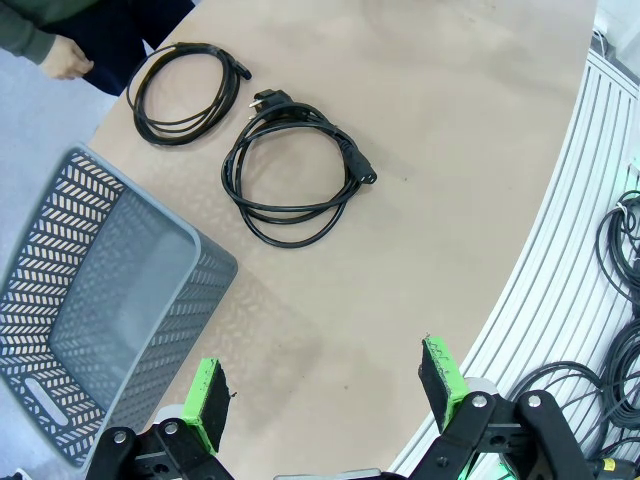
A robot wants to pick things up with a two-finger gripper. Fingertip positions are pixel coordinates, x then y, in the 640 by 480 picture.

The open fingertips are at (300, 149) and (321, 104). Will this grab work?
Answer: Yes

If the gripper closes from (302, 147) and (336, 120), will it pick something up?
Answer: Yes

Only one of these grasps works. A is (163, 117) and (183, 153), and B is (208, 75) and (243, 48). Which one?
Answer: B

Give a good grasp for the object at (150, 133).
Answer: [[133, 135], [158, 114]]

